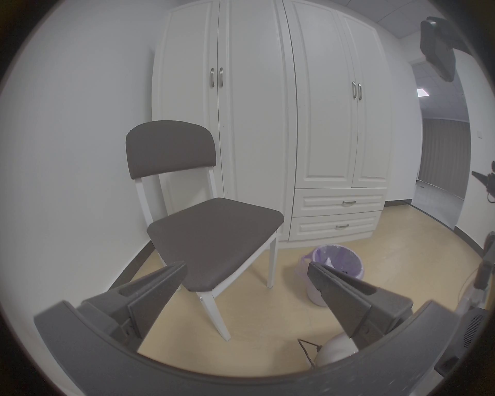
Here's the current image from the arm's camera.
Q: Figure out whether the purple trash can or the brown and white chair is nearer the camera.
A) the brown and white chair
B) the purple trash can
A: A
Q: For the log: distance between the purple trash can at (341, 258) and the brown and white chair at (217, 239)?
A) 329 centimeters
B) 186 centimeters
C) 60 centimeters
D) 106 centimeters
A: C
